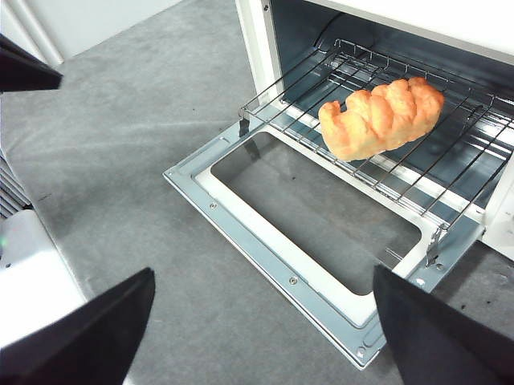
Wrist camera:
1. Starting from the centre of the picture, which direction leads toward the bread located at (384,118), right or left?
right
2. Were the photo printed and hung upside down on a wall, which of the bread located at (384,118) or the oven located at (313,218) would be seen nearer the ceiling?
the oven
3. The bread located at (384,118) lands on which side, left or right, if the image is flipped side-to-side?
left
